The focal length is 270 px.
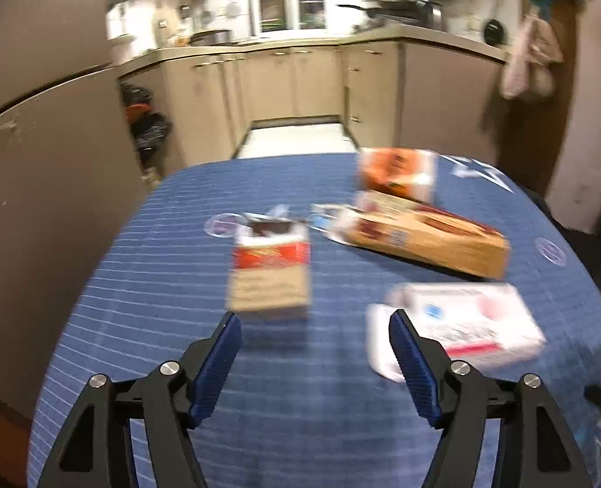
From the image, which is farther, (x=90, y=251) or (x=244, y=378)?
(x=90, y=251)

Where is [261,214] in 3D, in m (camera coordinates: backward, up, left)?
(-0.291, 0.032, 0.043)

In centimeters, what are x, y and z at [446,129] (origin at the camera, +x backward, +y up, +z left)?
(-82.4, 43.1, -54.1)

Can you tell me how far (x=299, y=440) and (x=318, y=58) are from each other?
2.341m

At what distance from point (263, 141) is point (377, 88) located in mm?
1153

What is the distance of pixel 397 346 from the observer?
0.100 meters

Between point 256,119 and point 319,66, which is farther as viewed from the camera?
point 256,119

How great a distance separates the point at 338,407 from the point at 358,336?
0.053 meters

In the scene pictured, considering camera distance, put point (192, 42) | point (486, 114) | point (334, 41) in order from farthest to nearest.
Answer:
point (334, 41) > point (192, 42) > point (486, 114)

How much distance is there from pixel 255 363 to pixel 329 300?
7.2 centimetres

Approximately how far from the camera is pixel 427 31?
22.64 inches

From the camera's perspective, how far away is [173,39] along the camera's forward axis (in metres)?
1.365

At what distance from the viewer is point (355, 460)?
10.9 centimetres

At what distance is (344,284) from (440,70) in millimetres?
896

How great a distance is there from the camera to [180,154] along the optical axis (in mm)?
887

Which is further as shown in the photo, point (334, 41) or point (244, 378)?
point (334, 41)

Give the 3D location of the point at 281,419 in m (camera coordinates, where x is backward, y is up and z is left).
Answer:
(-0.133, -0.103, 0.013)

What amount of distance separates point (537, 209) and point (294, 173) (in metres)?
0.361

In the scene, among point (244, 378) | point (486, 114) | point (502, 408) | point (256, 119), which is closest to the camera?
point (502, 408)

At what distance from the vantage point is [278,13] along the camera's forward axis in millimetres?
1877

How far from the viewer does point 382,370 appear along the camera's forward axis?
148 millimetres

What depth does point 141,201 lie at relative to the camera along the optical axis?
0.534 meters

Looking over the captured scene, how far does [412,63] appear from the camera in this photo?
2.238ft
